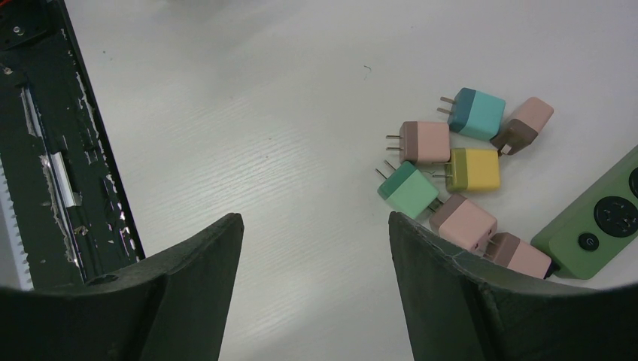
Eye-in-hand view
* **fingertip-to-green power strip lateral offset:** Right by 10 inches.
